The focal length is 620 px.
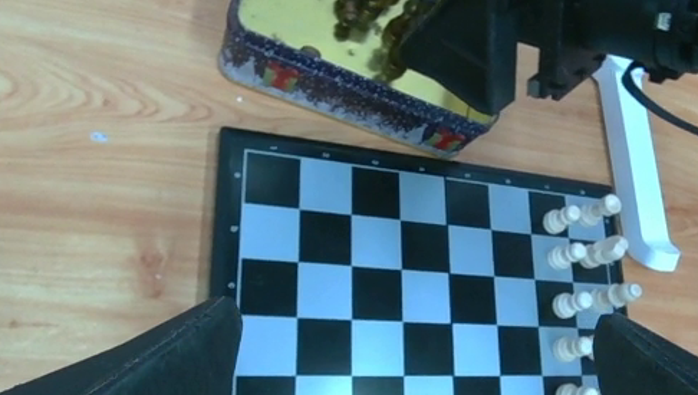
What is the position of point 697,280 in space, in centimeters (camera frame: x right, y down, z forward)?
(28.0, 6.6, 46.6)

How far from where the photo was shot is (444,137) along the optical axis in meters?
0.397

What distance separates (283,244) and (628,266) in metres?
0.267

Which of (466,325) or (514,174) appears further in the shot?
(514,174)

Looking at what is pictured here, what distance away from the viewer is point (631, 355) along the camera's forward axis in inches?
4.56

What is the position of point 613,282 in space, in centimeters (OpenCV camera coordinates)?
(18.9, 6.0, 42.2)

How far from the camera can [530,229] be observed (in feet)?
1.348

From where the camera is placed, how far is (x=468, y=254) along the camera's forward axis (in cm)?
38.9

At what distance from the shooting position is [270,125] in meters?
0.395

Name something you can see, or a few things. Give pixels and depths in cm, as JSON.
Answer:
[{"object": "board", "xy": [372, 253], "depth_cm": 37.0}]

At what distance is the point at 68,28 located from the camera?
37.4cm

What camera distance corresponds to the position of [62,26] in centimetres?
37.4

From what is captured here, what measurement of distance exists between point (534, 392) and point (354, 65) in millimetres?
243

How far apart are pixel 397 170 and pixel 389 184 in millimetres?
12

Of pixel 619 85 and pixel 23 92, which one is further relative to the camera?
pixel 619 85

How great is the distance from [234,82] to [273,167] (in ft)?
0.215

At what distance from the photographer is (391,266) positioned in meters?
0.370

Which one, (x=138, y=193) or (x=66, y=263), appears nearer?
(x=66, y=263)
